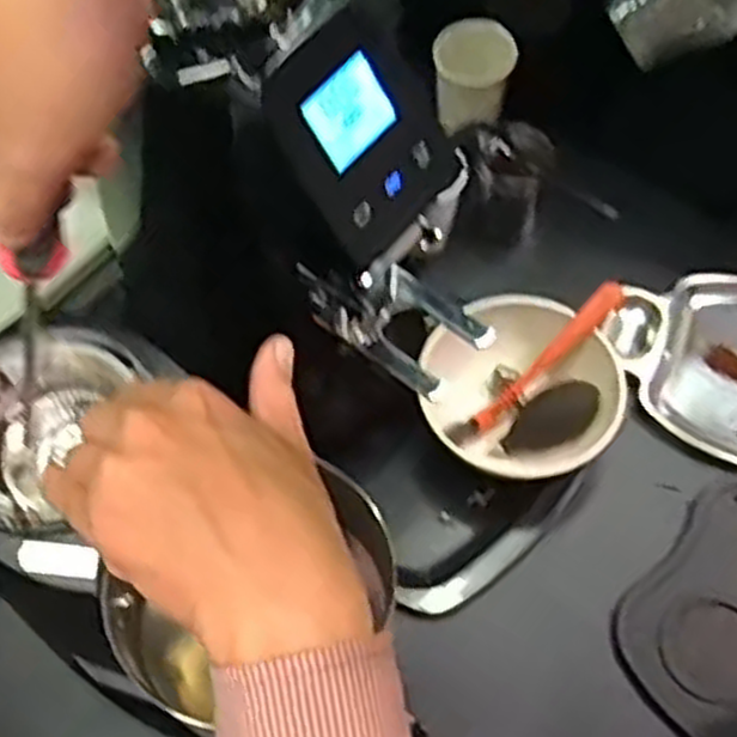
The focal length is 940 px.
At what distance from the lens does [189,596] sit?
317mm

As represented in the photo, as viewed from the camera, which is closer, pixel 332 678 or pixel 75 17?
pixel 75 17

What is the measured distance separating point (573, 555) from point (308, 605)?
0.40m

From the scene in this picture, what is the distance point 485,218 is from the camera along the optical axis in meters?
0.87

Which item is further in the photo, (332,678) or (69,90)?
(332,678)

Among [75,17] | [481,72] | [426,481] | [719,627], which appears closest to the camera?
[75,17]

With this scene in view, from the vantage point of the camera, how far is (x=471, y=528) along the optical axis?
725mm

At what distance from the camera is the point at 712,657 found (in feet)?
2.07

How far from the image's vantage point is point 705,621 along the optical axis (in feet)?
2.12

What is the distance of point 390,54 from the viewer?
2.625ft

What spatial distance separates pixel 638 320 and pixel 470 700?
0.33 meters

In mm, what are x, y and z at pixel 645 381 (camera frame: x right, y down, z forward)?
(212, 11, 736)

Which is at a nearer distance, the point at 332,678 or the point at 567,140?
the point at 332,678

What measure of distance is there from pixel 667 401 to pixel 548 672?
0.23m

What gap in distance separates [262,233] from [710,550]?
0.39 m

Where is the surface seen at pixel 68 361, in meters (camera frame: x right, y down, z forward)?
(-0.142, -0.003, 0.439)

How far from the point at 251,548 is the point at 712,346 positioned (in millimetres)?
543

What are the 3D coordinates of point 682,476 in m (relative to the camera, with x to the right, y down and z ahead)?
(0.234, 0.082, 0.711)

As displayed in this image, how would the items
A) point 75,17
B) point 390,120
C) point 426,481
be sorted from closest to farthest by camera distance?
point 75,17
point 390,120
point 426,481

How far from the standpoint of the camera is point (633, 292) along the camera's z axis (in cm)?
77.2

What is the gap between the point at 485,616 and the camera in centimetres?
64.7

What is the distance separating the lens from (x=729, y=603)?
654 millimetres

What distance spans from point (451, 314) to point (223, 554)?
33.4cm
